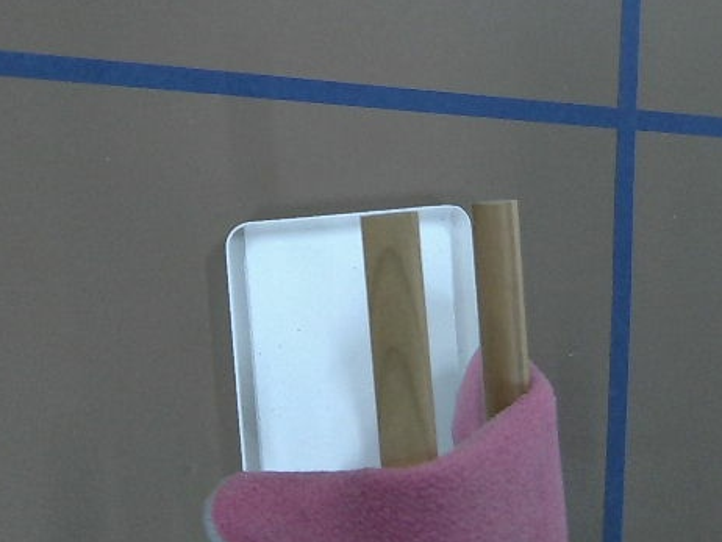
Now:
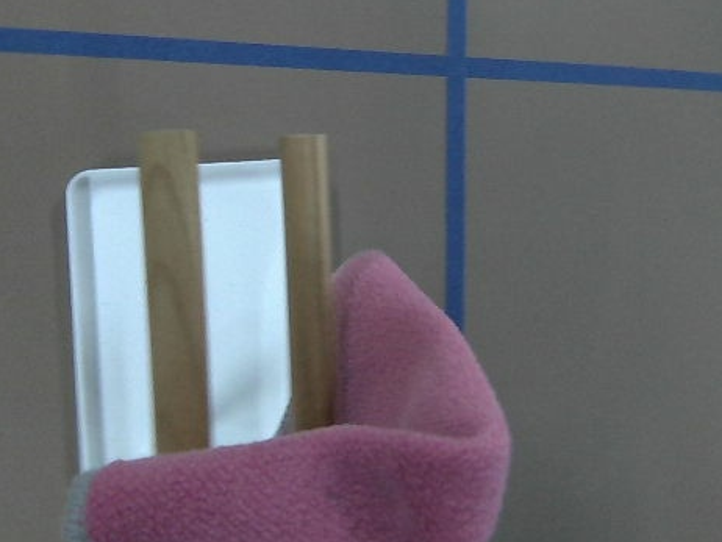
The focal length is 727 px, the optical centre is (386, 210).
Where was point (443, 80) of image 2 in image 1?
[613, 132]
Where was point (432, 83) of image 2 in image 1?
[603, 135]
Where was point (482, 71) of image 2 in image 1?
[652, 124]
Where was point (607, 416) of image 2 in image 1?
out of view
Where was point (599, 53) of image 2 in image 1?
out of view
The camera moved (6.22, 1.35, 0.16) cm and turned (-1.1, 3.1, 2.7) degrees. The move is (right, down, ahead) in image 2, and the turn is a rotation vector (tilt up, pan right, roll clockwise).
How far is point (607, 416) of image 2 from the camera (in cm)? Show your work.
In image 1: out of view, so can't triangulate
Depth by eye ≈ 37.6 cm
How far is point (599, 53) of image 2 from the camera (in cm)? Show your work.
In image 1: out of view, so can't triangulate
Depth by eye ≈ 37.5 cm
